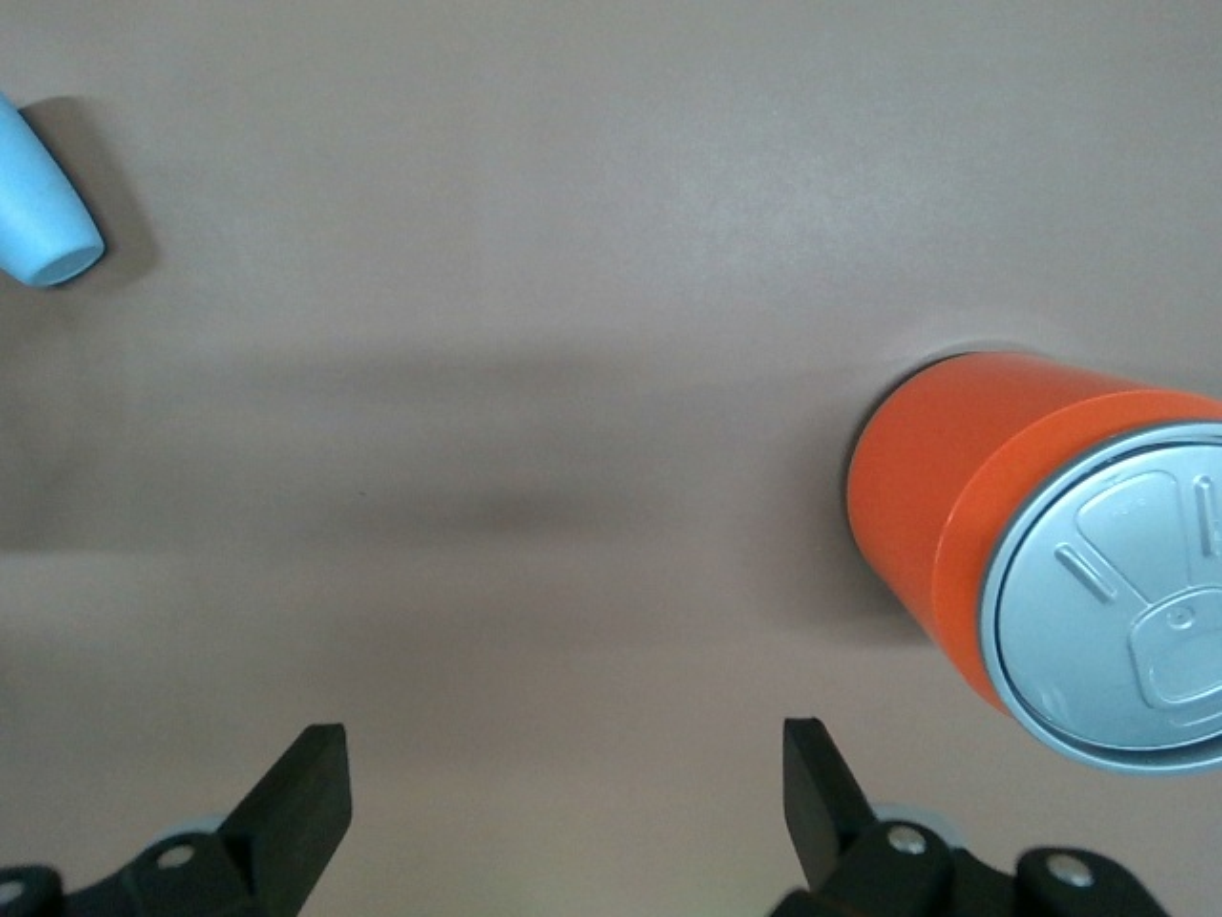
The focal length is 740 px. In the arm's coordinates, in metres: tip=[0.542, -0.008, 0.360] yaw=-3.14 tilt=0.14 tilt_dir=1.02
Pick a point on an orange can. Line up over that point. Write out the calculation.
Orange can: pixel (1037, 514)
Where the gripper would land: (632, 426)
Offset right in the image ≈ 0.181 m
Offset up in the image ≈ 0.000 m
Image right, in the arm's axes = (cos(yaw), sin(yaw)) = (cos(-3.14), sin(-3.14)) = (-1.000, -0.002)
Image up, in the arm's axes = (-sin(yaw), cos(yaw)) = (0.002, -1.000)
Move = offset right · image right + offset up · image up = 0.181 · (-1.000, -0.002) + 0.000 · (0.002, -1.000) = (-0.181, 0.000) m
New position = tip + move = (0.542, -0.008) + (-0.181, 0.000) = (0.361, -0.008) m
Length of the move = √((-0.181)² + 0.000²) = 0.181 m
Already lined up (within 0.02 m)? 0.181 ≥ 0.02, so no
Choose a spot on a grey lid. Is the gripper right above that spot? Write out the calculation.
Grey lid: pixel (1100, 610)
Where the gripper would land: (632, 426)
Offset right in the image ≈ 0.212 m
Offset up in the image ≈ -0.043 m
Image right, in the arm's axes = (cos(yaw), sin(yaw)) = (cos(-3.14), sin(-3.14)) = (-1.000, -0.002)
Image up, in the arm's axes = (-sin(yaw), cos(yaw)) = (0.002, -1.000)
Move = offset right · image right + offset up · image up = 0.212 · (-1.000, -0.002) + (-0.043) · (0.002, -1.000) = (-0.212, 0.043) m
New position = tip + move = (0.542, -0.008) + (-0.212, 0.043) = (0.330, 0.035) m
Length of the move = √((-0.212)² + 0.043²) = 0.216 m
Lined up (within 0.02 m)? 0.216 ≥ 0.02, so no
